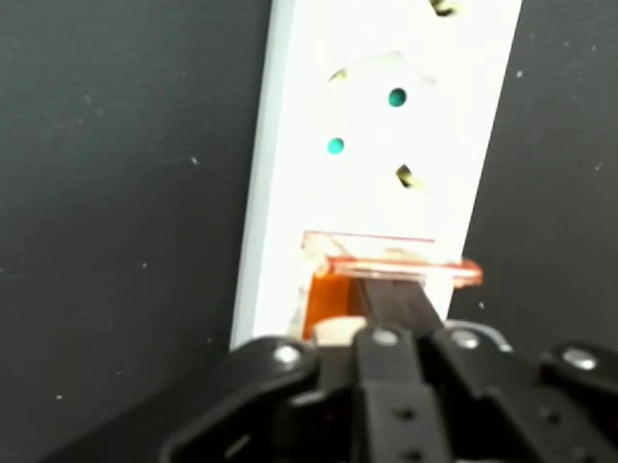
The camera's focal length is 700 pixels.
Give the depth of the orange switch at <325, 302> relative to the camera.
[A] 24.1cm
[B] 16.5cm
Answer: [B]
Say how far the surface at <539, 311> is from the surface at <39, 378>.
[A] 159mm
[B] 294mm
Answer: [A]
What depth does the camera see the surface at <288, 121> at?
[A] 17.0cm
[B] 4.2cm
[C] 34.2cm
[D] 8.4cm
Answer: [A]
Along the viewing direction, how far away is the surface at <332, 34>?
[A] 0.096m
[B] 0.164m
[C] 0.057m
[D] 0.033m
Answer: [B]
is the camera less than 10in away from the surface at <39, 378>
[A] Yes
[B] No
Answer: [A]
